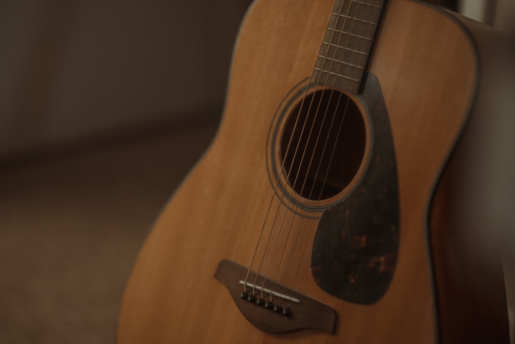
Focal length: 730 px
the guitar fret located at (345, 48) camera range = 0.77m
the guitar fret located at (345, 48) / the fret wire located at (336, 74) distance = 0.03m
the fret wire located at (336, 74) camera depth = 0.77m
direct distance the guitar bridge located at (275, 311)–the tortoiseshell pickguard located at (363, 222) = 0.14m
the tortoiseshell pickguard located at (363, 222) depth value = 0.75m
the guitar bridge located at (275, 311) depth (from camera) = 0.80m
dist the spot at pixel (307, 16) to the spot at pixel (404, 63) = 0.13m
